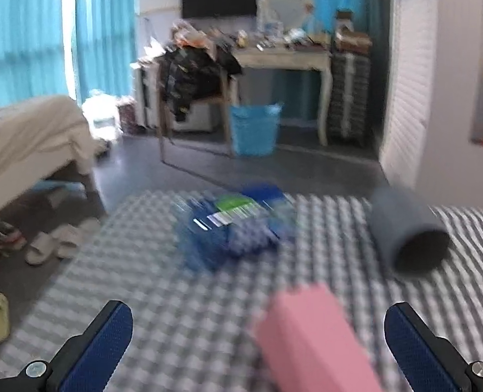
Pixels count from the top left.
Which is closer to the camera if you compare the pink cup at (322, 368) and the spot at (273, 94)? Tell me briefly. The pink cup at (322, 368), it seems.
Which is closer to the camera if you compare the grey cup at (407, 233) and the spot at (266, 265)? Tell me briefly. The grey cup at (407, 233), it seems.
Which is closer to the camera if you compare the spot at (12, 337) and the spot at (255, 63)? Tell me briefly. The spot at (12, 337), it seems.
Which is closer to the camera if you compare the spot at (329, 100) and the spot at (91, 63)? Tell me briefly. The spot at (329, 100), it seems.
